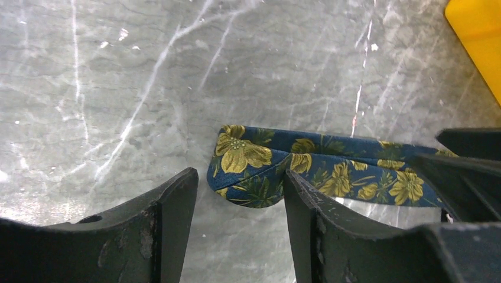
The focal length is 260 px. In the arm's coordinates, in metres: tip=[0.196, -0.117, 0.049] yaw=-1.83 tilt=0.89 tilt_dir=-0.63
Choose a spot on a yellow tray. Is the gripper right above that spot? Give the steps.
Yellow tray: pixel (472, 15)
Spot straight below the gripper: (239, 172)
Error right in the picture ≈ 0.238 m
Error up in the picture ≈ 0.133 m
Picture right, in the arm's axes = (cos(yaw), sin(yaw)) = (cos(-1.83), sin(-1.83)) = (-0.256, -0.967)
Picture up, in the arm's axes = (-sin(yaw), cos(yaw)) = (0.967, -0.256)
Move = error right × picture right + error up × picture up = 0.238 × (-0.256, -0.967) + 0.133 × (0.967, -0.256) = (0.068, -0.264) m
New position = tip + move = (0.196, -0.117) + (0.068, -0.264) = (0.264, -0.381) m
Distance to move = √(0.068² + (-0.264)²) = 0.273 m
Lined up (within 0.02 m)? 0.273 ≥ 0.02, so no
